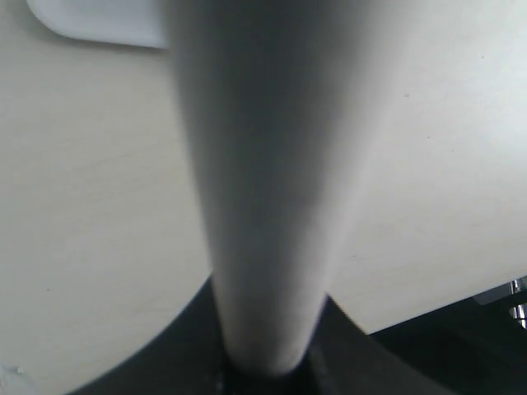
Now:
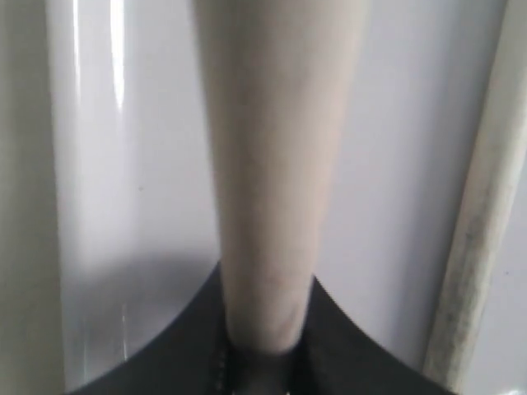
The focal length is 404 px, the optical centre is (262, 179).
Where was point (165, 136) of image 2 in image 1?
out of view
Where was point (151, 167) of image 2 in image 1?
out of view
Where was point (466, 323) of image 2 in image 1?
out of view
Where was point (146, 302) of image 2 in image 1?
out of view
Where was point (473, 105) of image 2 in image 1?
out of view
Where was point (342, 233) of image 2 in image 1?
out of view
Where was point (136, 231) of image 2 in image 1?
out of view
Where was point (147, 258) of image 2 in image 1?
out of view
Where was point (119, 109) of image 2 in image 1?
out of view
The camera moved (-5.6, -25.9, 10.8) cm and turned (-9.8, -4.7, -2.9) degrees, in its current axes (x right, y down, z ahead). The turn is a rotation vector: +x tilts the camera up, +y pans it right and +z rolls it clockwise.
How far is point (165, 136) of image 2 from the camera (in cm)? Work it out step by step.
In image 1: out of view, so can't triangulate
Depth by eye ≈ 11.8 cm
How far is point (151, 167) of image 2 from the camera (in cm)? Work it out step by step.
In image 1: out of view, so can't triangulate
Depth by eye ≈ 12.0 cm
